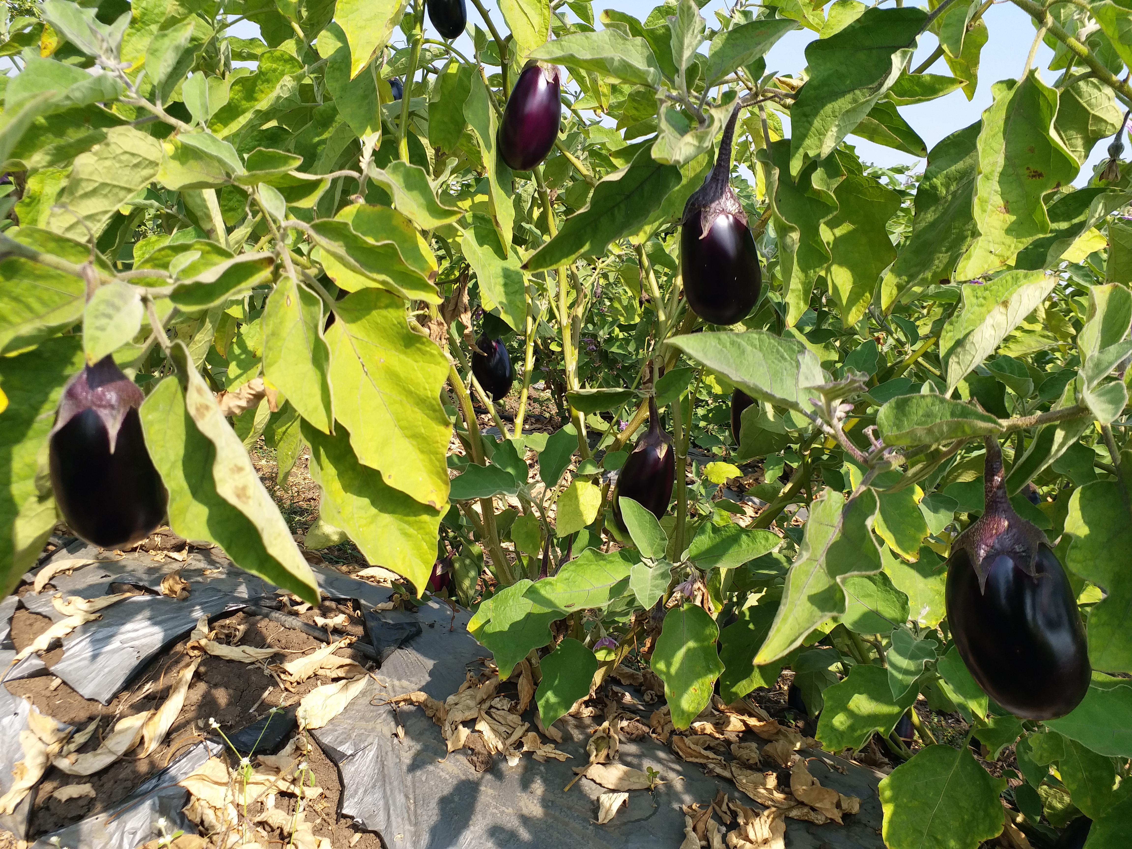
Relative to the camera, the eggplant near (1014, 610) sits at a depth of forty-eight centimetres.
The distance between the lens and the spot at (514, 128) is sixty-eight centimetres.
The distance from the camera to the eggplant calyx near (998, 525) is fifty centimetres.
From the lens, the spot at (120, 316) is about thirty-five centimetres away.
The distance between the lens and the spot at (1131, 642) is fifty centimetres.
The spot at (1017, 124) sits fifty-four centimetres from the camera.
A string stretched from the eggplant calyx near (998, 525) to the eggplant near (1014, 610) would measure five centimetres.
